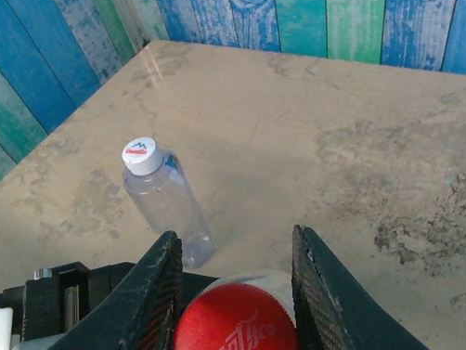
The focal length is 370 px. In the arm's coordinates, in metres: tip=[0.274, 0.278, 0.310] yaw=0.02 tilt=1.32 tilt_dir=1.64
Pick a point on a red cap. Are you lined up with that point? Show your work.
Red cap: pixel (235, 320)
Spot straight below the gripper: below the picture
Error right in the picture ≈ 0.001 m
Error up in the picture ≈ -0.021 m (measured parallel to the ground, though from here the point appears above the landing spot)
Picture right, in the arm's axes = (cos(yaw), sin(yaw)) = (cos(0.02), sin(0.02)) = (1.000, 0.020)
Picture up, in the arm's axes = (-sin(yaw), cos(yaw)) = (-0.020, 1.000)
Move = error right × picture right + error up × picture up = 0.001 × (1.000, 0.020) + (-0.021) × (-0.020, 1.000) = (0.001, -0.021) m
Goal = tip + move = (0.274, 0.278) + (0.001, -0.021) = (0.275, 0.257) m
Length of the move = √(0.001² + (-0.021)²) = 0.021 m
Lined up (within 0.02 m)? 0.021 ≥ 0.02, so no
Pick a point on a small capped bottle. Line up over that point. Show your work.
Small capped bottle: pixel (166, 206)
Spot straight below the gripper: below the picture
Error right in the picture ≈ -0.108 m
Error up in the picture ≈ 0.150 m
Picture right, in the arm's axes = (cos(yaw), sin(yaw)) = (cos(0.02), sin(0.02)) = (1.000, 0.020)
Picture up, in the arm's axes = (-sin(yaw), cos(yaw)) = (-0.020, 1.000)
Move = error right × picture right + error up × picture up = -0.108 × (1.000, 0.020) + 0.150 × (-0.020, 1.000) = (-0.111, 0.148) m
Goal = tip + move = (0.274, 0.278) + (-0.111, 0.148) = (0.163, 0.426) m
Length of the move = √((-0.111)² + 0.148²) = 0.185 m
Lined up to begin with (within 0.02 m)? 0.185 ≥ 0.02, so no
